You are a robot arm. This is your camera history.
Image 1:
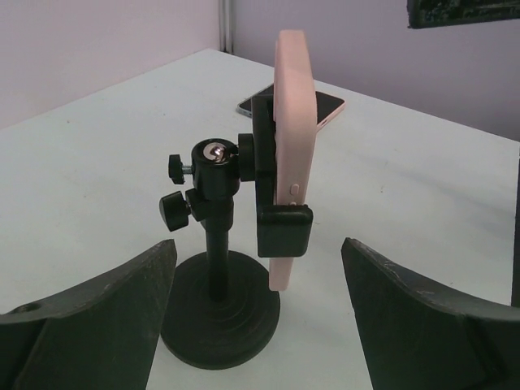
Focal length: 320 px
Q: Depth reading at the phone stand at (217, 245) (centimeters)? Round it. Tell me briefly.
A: Around 23 cm.
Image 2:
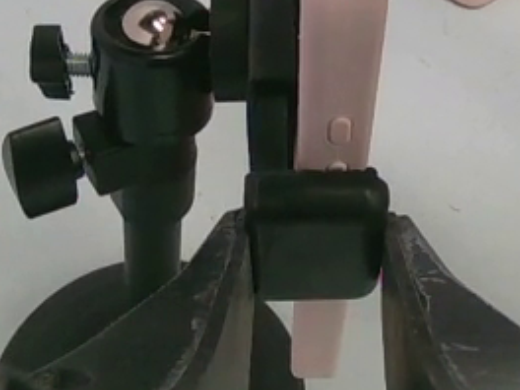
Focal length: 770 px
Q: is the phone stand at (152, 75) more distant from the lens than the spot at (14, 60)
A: No
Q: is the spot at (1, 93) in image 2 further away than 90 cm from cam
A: No
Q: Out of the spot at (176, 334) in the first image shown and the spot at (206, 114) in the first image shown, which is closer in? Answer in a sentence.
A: The closer one is the spot at (176, 334) in the first image shown.
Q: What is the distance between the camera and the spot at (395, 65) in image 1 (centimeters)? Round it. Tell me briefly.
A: Approximately 65 cm.
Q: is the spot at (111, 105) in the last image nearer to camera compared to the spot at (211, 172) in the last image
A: Yes
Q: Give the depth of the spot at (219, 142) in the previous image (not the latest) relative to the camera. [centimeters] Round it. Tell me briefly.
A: Roughly 18 cm from the viewpoint.
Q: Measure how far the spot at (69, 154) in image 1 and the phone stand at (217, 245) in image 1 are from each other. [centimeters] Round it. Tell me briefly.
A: Somewhere around 35 cm.
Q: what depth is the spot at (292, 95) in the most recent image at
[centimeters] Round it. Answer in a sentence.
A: Its depth is about 14 cm.
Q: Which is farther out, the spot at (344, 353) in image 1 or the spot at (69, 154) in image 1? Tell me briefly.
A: The spot at (69, 154) in image 1.
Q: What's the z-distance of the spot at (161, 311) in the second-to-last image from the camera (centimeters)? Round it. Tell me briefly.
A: Looks like 13 cm.
